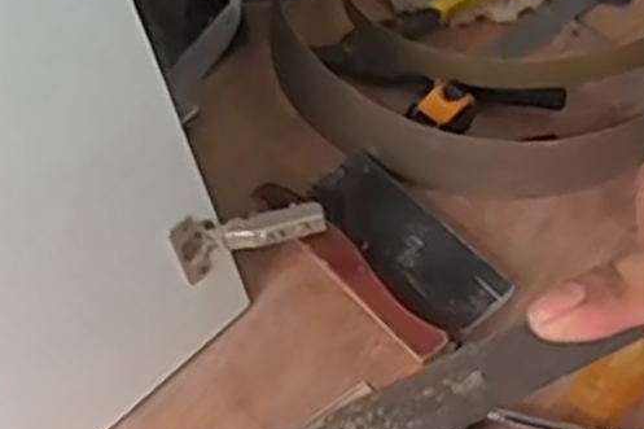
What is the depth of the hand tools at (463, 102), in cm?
82.6
